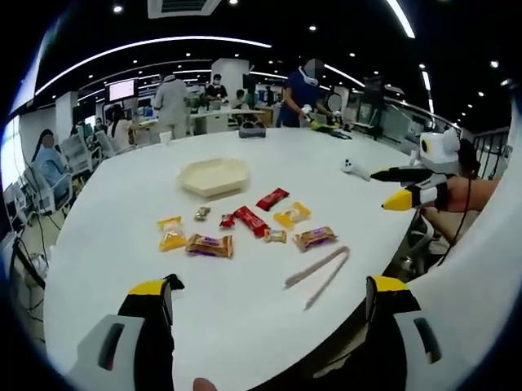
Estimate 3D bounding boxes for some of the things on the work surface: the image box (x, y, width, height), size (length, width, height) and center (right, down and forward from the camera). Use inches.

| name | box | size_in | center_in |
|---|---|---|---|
| brown candy bar | [186, 234, 47, 24] | [3.1, 1.3, 1.0] | [-3.5, 3.3, 10.9] |
| yellow wrapped candy | [157, 217, 30, 35] | [2.9, 2.1, 0.6] | [-6.9, 2.9, 11.7] |
| brown candy bar | [294, 226, 43, 26] | [3.1, 1.3, 0.7] | [4.1, 3.1, 12.1] |

